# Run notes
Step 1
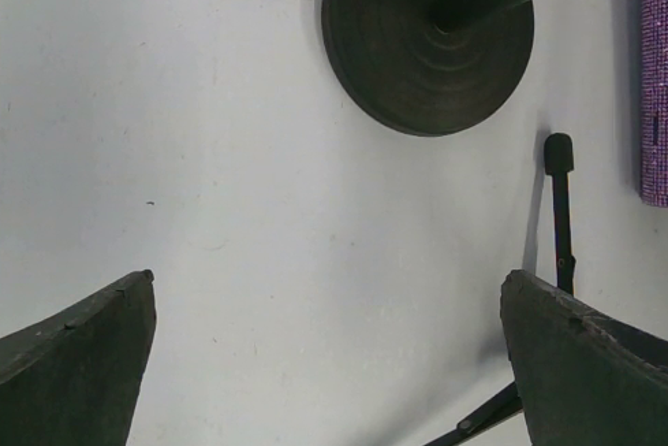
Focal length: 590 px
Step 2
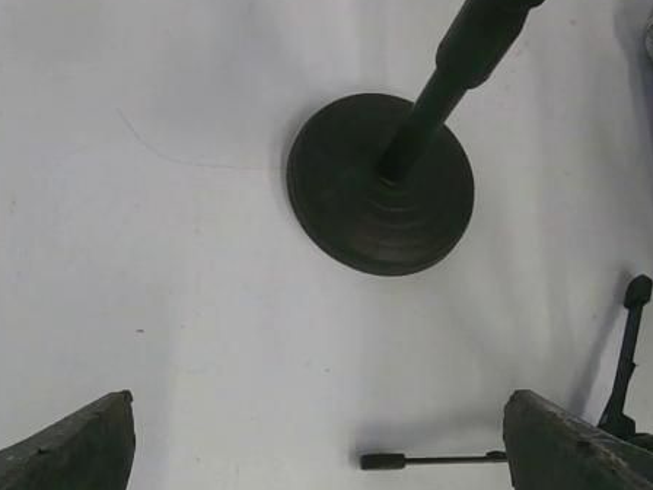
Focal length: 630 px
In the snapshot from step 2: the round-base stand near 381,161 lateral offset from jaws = right 3.3 cm
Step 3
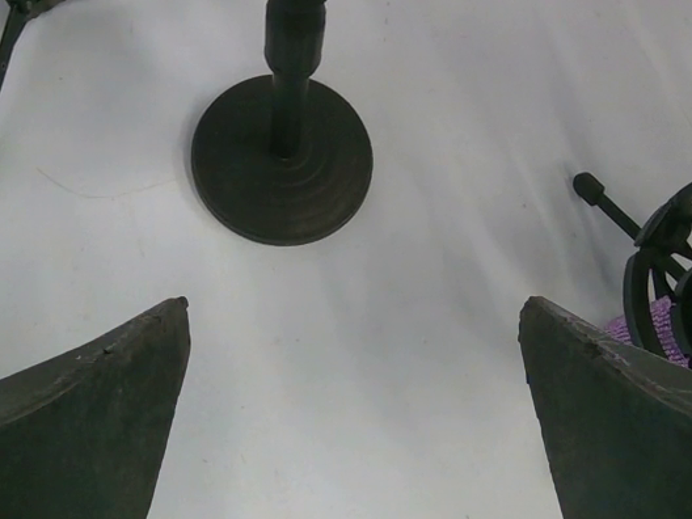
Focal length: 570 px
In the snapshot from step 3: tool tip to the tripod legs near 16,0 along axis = 23.0 cm
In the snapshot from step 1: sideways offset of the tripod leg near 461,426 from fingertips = right 6.6 cm
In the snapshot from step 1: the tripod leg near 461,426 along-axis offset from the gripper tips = 2.5 cm
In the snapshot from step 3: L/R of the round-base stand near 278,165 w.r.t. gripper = left
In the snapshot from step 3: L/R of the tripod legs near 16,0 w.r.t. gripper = left
